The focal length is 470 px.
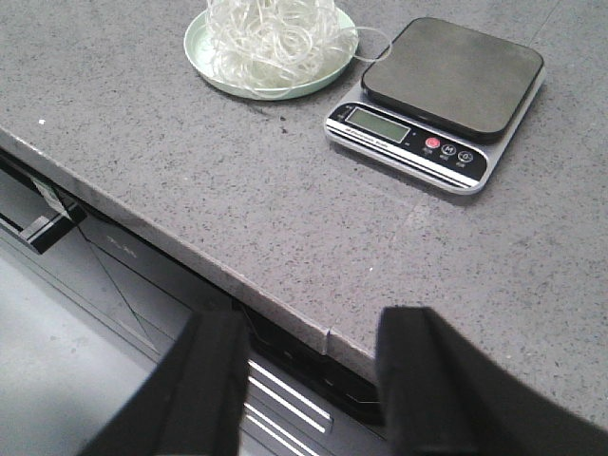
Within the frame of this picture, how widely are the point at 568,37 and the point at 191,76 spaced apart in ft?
1.39

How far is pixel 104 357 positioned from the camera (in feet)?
3.94

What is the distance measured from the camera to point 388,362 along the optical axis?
9.9 centimetres

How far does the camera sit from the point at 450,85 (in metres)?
0.42

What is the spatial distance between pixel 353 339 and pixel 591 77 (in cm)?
39.2

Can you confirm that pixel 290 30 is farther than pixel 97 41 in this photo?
No

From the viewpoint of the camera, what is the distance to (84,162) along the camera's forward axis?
414 millimetres

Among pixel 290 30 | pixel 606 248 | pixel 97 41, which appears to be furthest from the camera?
pixel 97 41

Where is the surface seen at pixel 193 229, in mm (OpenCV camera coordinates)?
(-85, 10, 370)

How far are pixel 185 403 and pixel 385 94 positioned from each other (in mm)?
376

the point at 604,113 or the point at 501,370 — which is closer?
the point at 501,370

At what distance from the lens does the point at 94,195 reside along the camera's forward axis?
0.41m

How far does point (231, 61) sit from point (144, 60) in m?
0.12

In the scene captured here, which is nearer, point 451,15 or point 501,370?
point 501,370

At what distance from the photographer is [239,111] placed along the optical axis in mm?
457

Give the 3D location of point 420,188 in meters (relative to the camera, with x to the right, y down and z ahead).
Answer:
(0.101, -0.024, 0.397)

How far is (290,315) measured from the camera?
334 millimetres

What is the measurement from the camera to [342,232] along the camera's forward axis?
369 mm

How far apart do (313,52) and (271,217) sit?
0.560ft

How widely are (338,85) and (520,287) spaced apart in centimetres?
26.2

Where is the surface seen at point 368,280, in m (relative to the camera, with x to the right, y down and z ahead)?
(0.049, 0.047, 0.343)

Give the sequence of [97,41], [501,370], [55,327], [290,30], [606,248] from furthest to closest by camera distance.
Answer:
[55,327] > [97,41] > [290,30] > [606,248] > [501,370]

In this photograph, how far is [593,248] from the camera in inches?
14.21
